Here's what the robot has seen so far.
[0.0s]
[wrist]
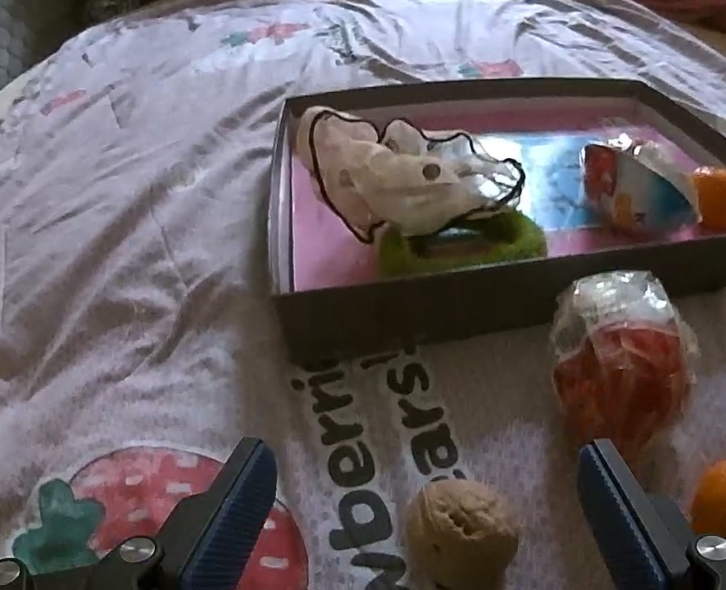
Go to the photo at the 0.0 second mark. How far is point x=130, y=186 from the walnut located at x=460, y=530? Roughly 12.2 inches.
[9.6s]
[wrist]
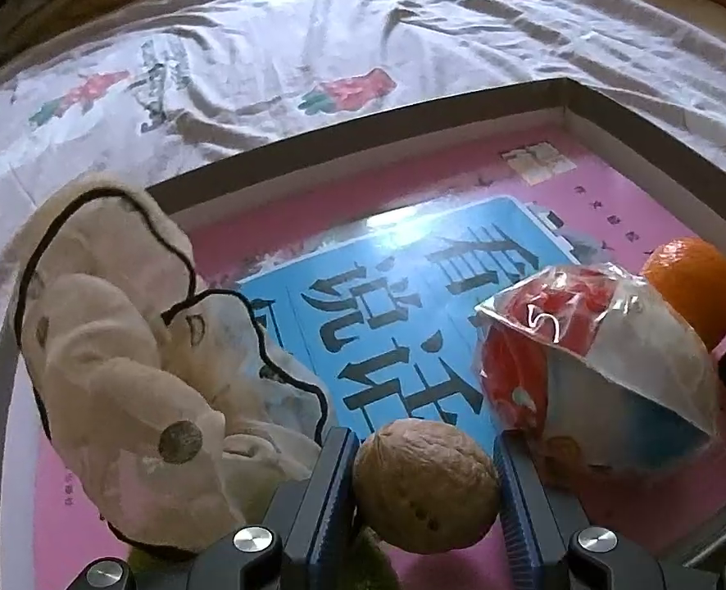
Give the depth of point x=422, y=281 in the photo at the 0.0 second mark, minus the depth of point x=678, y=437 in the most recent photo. 3.8 inches.
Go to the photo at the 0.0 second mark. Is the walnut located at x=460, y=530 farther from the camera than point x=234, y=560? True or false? True.
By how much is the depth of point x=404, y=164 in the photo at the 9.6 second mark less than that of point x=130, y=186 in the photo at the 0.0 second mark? 3.0 inches.
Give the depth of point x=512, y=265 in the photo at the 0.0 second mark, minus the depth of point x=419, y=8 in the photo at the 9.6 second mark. -10.0 inches.
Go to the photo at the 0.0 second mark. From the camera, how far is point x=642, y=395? Roughly 5.1 inches.
